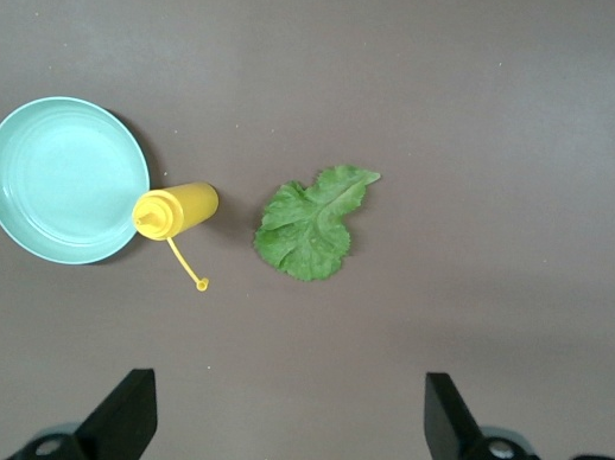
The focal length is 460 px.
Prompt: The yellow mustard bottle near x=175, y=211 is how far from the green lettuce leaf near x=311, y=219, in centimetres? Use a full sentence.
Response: The direct distance between the green lettuce leaf near x=311, y=219 and the yellow mustard bottle near x=175, y=211 works out to 17.8 centimetres.

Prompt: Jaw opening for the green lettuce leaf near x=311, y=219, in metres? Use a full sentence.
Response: The estimated width of the green lettuce leaf near x=311, y=219 is 0.098 metres.

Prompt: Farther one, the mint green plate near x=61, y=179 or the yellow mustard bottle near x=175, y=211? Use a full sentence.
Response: Between the mint green plate near x=61, y=179 and the yellow mustard bottle near x=175, y=211, the one lying at greater depth is the mint green plate.

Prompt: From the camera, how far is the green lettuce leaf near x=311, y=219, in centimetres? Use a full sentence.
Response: The green lettuce leaf near x=311, y=219 is at a depth of 55.1 centimetres.

